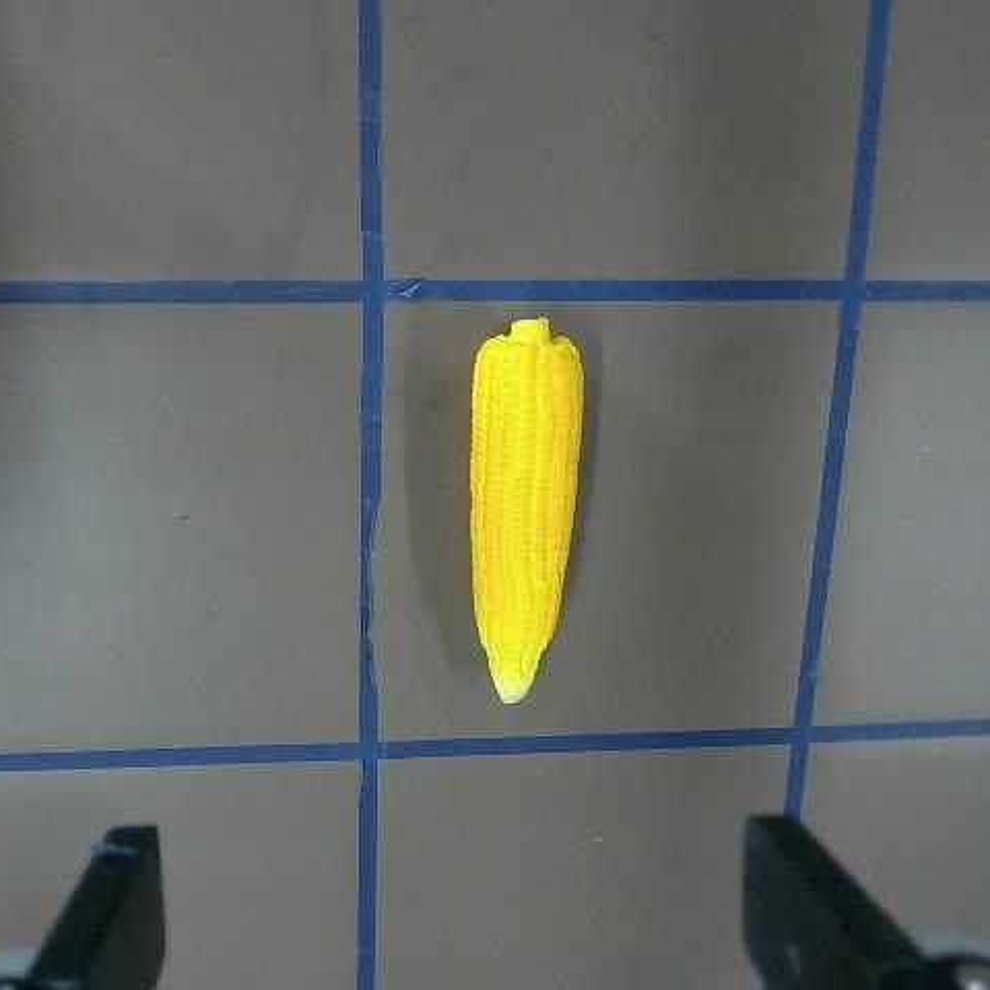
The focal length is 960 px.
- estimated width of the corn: 4.6 centimeters
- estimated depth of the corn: 42.2 centimeters
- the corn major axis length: 18.4 centimeters
